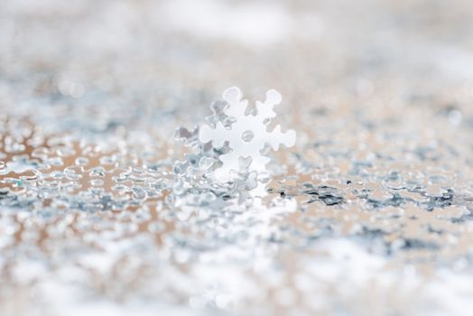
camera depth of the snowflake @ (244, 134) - 9.8 cm
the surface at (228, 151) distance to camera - 9.7 cm
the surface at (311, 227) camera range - 9.0 cm
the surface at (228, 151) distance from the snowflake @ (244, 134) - 0.2 cm
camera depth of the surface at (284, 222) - 9.0 cm
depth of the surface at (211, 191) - 9.5 cm
